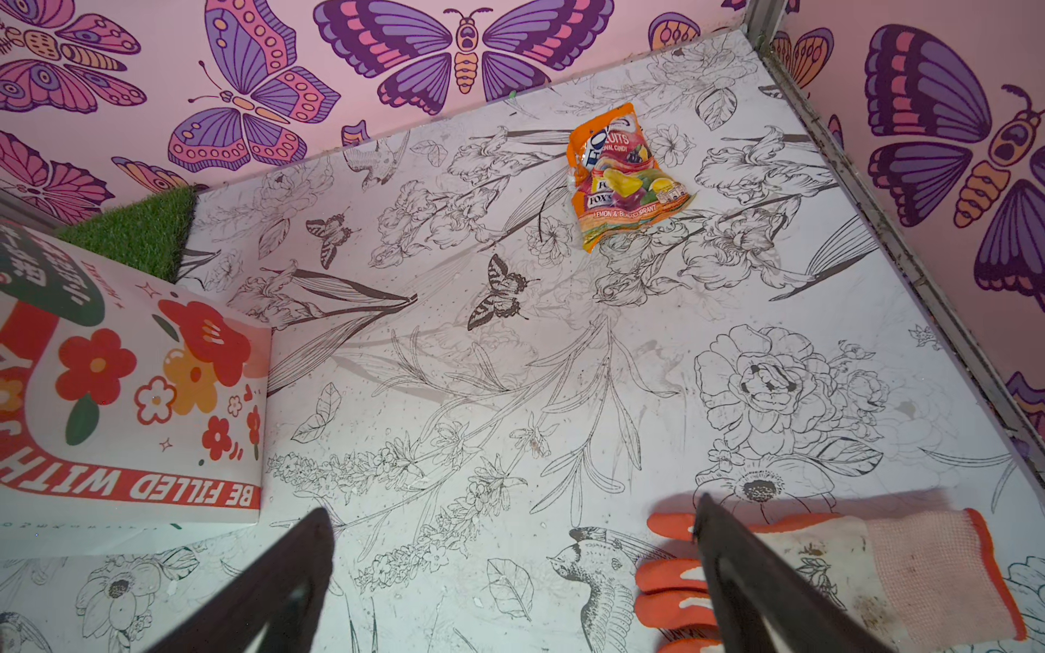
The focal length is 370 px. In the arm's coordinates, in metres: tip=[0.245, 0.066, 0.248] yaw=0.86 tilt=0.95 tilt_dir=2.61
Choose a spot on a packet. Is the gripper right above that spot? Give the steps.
Packet: pixel (626, 196)
Going straight down, the gripper lands at: (586, 523)
Gap right in the picture ~ 0.066 m
Gap up in the picture ~ 0.281 m
Picture right, in the arm's axes = (cos(yaw), sin(yaw)) = (cos(0.86), sin(0.86)) = (0.652, 0.758)
Picture up, in the arm's axes = (-sin(yaw), cos(yaw)) = (-0.758, 0.652)
Move = gap right * picture right + gap up * picture up = 0.066 * (0.652, 0.758) + 0.281 * (-0.758, 0.652) = (-0.170, 0.233) m
New position = tip + move = (0.245, 0.066) + (-0.170, 0.233) = (0.075, 0.299) m
Length of the move = sqrt((-0.170)**2 + 0.233**2) = 0.288 m
Lined up (within 0.02 m)? 0.288 >= 0.02, so no
